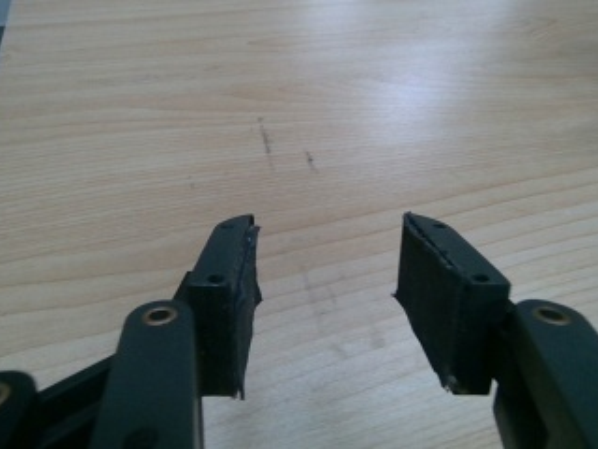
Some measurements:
Q: Say which is more distant from the camera: the spot at 113,109 or the spot at 223,296.
A: the spot at 113,109
Q: From the camera, how far is the spot at 384,113?
A: 9.8 inches
Q: Okay, the spot at 77,144 versus the spot at 296,425: which one's closer to the camera?
A: the spot at 296,425
Q: Which is farther out, the spot at 118,195 or the spot at 30,27?
A: the spot at 30,27
Q: How far from the spot at 77,144 is the spot at 30,27?
A: 5.3 inches
